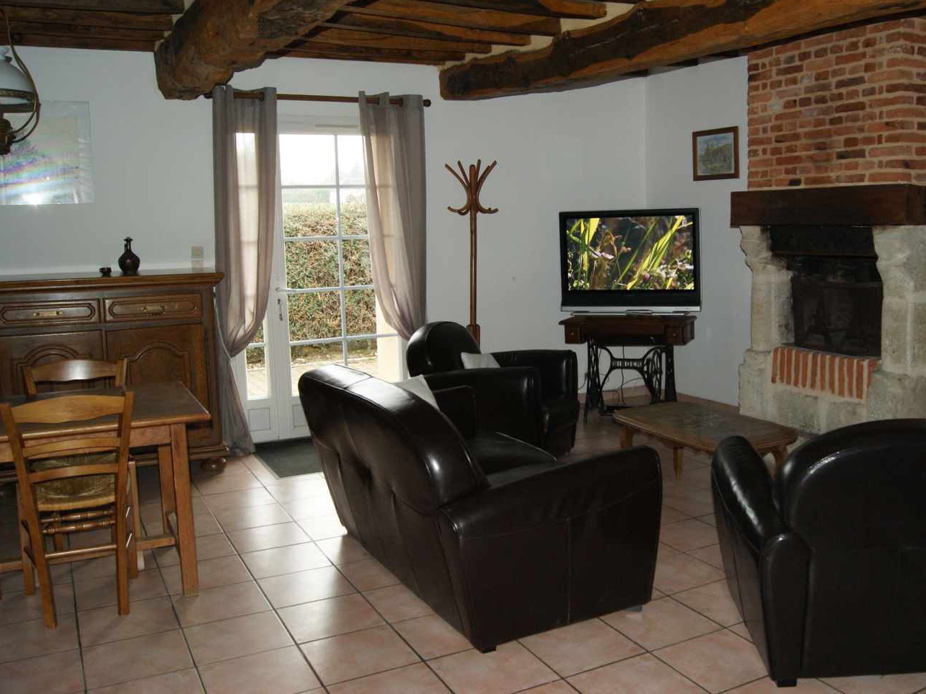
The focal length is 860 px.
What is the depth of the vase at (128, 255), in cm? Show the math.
Opposite edges: (124, 238), (136, 275)
Real span ≈ 23.7 cm
Span in the image = √((136 − 124)² + (275 − 238)²) = 39 px
Distance = focal length × real span / span in the image = 860 × 23.7 / 39 = 522.6 cm
